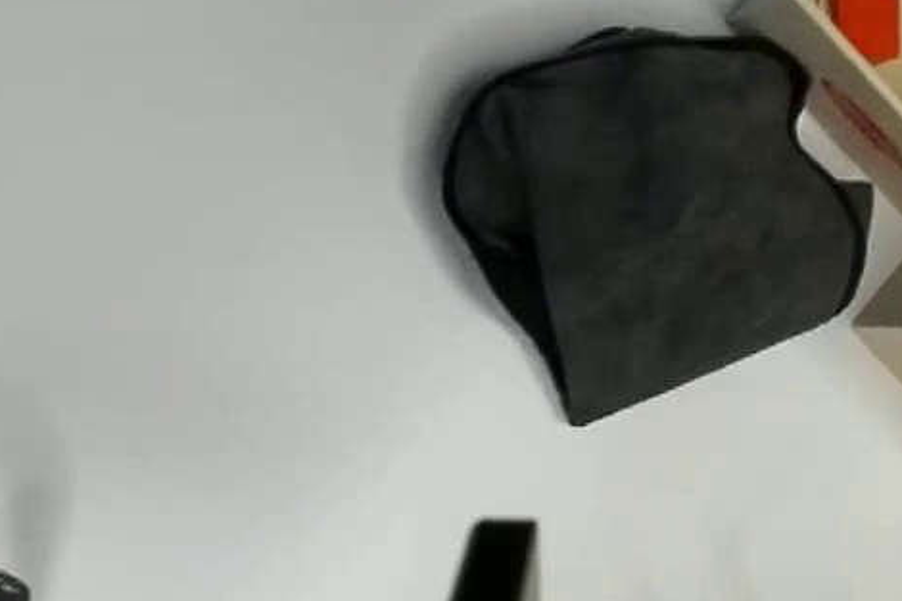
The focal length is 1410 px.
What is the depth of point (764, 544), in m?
0.611
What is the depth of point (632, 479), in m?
0.587
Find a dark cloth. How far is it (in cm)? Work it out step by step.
Position in the image: (663, 231)
Edges: (584, 41), (733, 361)
Apparent size = √((733 − 584)² + (361 − 41)²) = 353 px
Actual size ≈ 13.7 cm
Distance = focal length × actual size ÷ apparent size = 1410 × 13.7 ÷ 353 = 54.7 cm
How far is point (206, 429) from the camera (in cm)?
52.3
